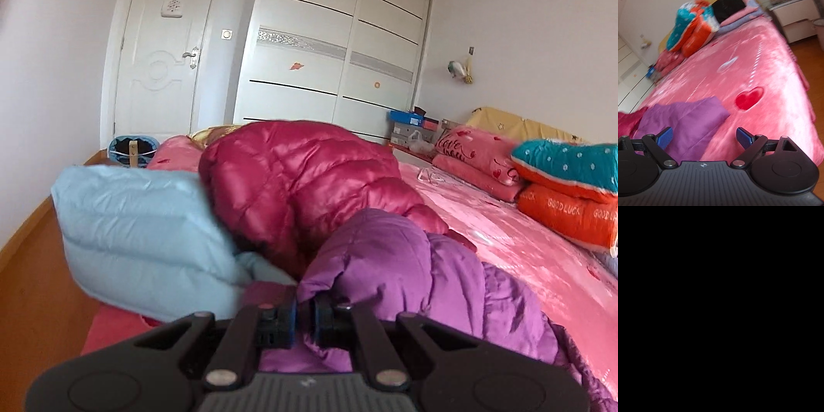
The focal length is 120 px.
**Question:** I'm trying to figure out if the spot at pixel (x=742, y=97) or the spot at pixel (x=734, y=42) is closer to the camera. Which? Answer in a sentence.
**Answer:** The spot at pixel (x=742, y=97) and the spot at pixel (x=734, y=42) differ in depth, and the closer of them is the spot at pixel (x=742, y=97).

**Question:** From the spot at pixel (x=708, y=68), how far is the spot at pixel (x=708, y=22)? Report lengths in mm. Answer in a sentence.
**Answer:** The straight-line distance between the spot at pixel (x=708, y=68) and the spot at pixel (x=708, y=22) is 747 millimeters.

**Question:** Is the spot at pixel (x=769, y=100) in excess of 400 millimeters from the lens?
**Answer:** No.

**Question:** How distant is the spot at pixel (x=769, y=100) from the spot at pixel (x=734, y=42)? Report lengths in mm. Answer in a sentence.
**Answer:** A straight line from the spot at pixel (x=734, y=42) to the spot at pixel (x=769, y=100) would be 510 millimeters long.

